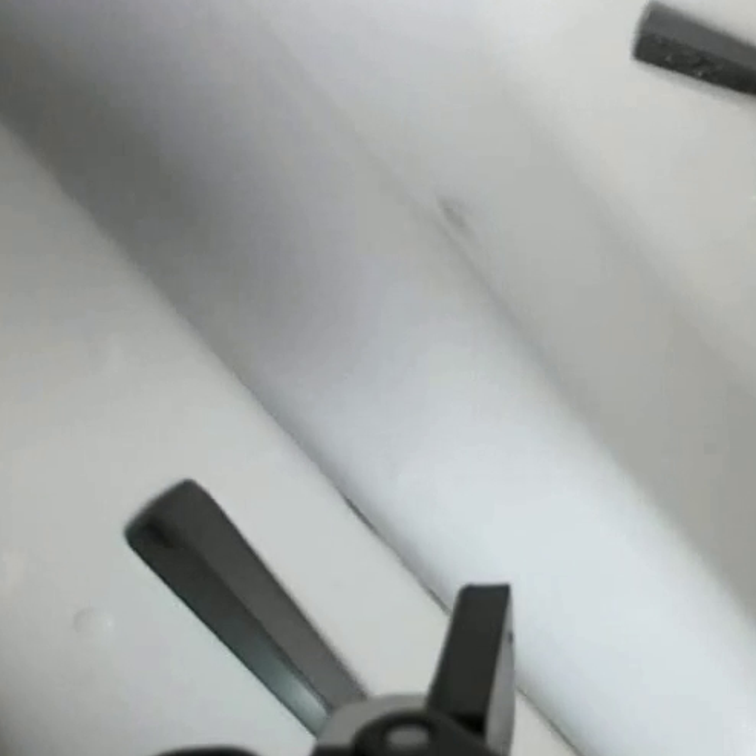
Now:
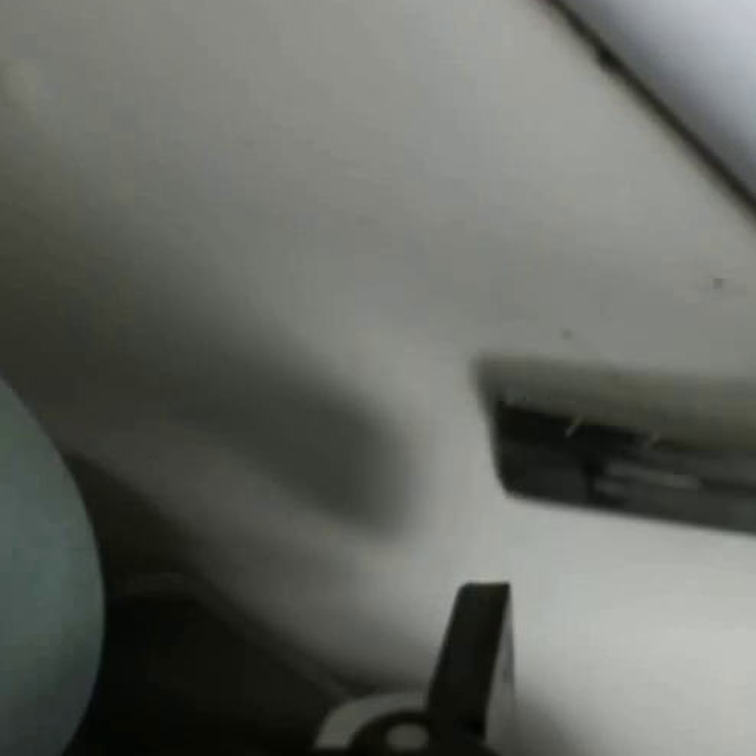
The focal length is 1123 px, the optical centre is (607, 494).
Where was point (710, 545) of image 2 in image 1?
out of view
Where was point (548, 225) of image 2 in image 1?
hidden
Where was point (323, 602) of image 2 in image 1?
out of view
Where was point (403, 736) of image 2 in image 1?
on the gripper
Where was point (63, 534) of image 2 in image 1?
out of view
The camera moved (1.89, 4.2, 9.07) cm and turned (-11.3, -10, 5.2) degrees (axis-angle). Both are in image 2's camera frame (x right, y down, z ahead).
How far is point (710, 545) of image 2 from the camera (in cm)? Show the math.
In image 1: out of view, so can't triangulate
Estimated depth ≈ 17.1 cm
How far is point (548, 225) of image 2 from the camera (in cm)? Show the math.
In image 1: hidden, so can't triangulate
Estimated depth ≈ 15.1 cm
